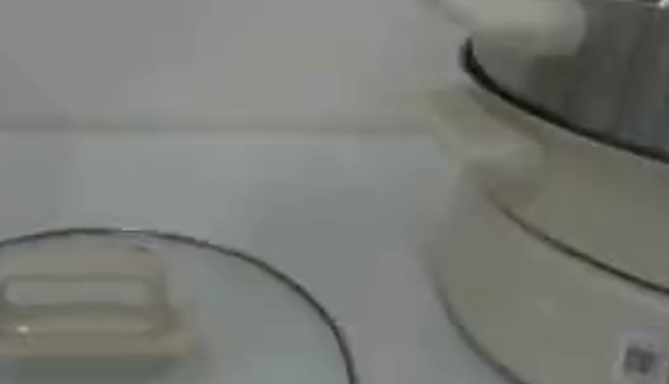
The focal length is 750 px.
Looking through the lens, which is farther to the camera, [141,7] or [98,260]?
[141,7]

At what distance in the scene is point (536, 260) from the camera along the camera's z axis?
37.7 centimetres

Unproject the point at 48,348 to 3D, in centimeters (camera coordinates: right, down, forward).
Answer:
(-14.7, 8.0, 36.6)

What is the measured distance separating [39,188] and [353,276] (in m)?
0.258

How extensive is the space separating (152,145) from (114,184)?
0.079 metres

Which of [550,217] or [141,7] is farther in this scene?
[141,7]

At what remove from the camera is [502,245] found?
39.8 cm

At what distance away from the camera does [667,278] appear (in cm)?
33.5

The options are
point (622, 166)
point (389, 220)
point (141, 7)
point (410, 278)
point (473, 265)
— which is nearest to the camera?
point (622, 166)

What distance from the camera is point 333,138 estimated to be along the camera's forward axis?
68.8 centimetres

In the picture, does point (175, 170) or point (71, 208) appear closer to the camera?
point (71, 208)

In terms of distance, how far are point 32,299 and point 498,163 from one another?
23.7cm

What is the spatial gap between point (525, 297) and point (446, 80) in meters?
0.343

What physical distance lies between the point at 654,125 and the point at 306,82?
15.72 inches

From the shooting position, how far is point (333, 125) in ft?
2.288

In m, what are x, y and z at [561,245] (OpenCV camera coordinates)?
(0.107, 0.026, 0.367)

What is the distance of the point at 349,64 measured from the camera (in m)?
0.674

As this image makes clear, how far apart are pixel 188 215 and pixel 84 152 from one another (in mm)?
142

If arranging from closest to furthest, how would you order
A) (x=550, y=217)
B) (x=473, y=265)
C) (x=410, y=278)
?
(x=550, y=217)
(x=473, y=265)
(x=410, y=278)

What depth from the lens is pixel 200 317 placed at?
0.431m

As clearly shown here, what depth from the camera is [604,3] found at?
31.3cm

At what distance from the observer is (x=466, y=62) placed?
41.0 cm

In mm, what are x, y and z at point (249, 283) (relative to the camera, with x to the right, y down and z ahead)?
(-54, 58, 468)
